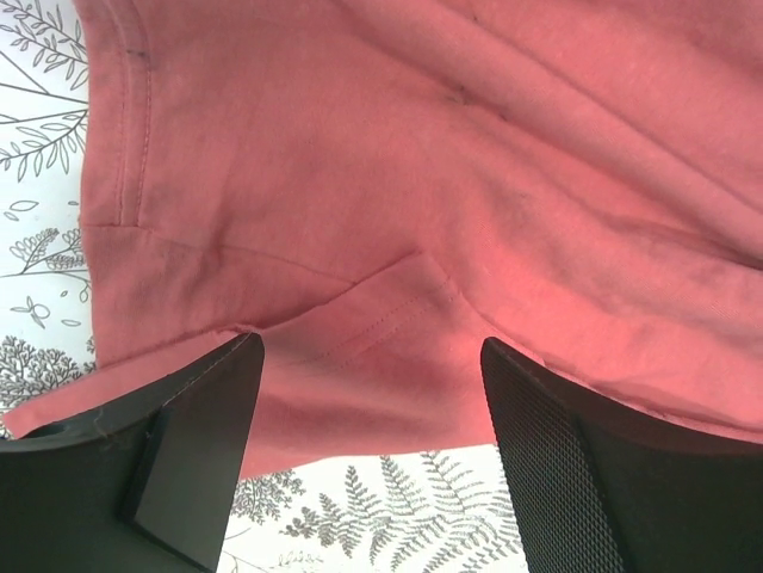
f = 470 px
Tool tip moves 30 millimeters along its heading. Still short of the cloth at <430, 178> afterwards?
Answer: yes
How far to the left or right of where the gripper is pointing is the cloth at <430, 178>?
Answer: right 0.8 inches
